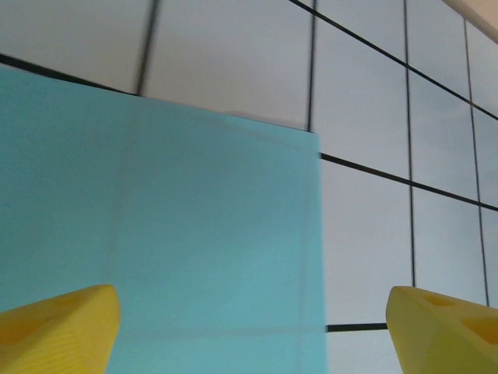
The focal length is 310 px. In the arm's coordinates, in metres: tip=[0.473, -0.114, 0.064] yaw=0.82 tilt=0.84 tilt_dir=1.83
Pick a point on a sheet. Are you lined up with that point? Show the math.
Sheet: pixel (195, 234)
Spot straight below the gripper: (191, 286)
Gap right in the picture ≈ 0.000 m
Gap up in the picture ≈ 0.023 m
Picture right, in the arm's axes = (cos(yaw), sin(yaw)) = (cos(0.82), sin(0.82)) = (0.682, 0.731)
Picture up, in the arm's axes = (-sin(yaw), cos(yaw)) = (-0.731, 0.682)
Move = gap right × picture right + gap up × picture up = 0.000 × (0.682, 0.731) + 0.023 × (-0.731, 0.682) = (-0.017, 0.016) m
Goal = tip + move = (0.473, -0.114) + (-0.017, 0.016) = (0.456, -0.098) m
Distance to move = √((-0.017)² + 0.016²) = 0.023 m
Lined up (within 0.02 m)? 0.023 ≥ 0.02, so no
